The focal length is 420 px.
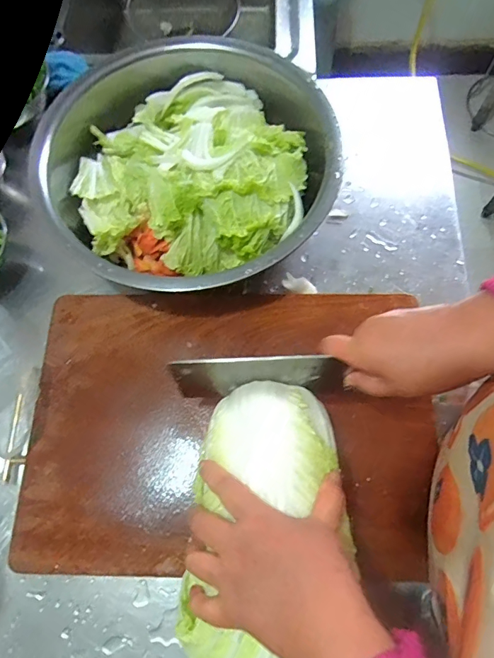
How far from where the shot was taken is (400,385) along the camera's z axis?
344mm

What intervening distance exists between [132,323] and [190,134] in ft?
0.813

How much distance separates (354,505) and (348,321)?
21.7 centimetres

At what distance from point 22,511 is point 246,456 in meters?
0.282

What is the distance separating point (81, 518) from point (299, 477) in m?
0.267

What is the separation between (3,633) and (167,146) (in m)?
0.588

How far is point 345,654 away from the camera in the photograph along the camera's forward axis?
0.249m

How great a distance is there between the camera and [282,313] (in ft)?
1.763

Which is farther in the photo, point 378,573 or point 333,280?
point 333,280

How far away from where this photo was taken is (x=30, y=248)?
0.675m

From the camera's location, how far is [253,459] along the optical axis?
0.365 meters

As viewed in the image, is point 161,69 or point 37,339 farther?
point 161,69

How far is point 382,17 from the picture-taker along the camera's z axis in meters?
1.596

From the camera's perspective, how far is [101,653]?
0.449 m

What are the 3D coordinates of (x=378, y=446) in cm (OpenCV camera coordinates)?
(15.2, 13.6, 49.0)

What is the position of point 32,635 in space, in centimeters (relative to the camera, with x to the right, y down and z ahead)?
(-23.0, 32.8, 45.4)

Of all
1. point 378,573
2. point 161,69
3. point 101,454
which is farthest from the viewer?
point 161,69

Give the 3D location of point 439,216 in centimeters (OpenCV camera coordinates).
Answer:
(27.8, -16.3, 61.3)

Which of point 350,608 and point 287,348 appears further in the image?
point 287,348

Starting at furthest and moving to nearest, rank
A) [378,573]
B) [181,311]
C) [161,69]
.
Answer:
[161,69]
[181,311]
[378,573]

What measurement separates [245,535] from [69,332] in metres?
0.343

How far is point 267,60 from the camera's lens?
22.00 inches

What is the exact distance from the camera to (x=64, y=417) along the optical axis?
1.641ft
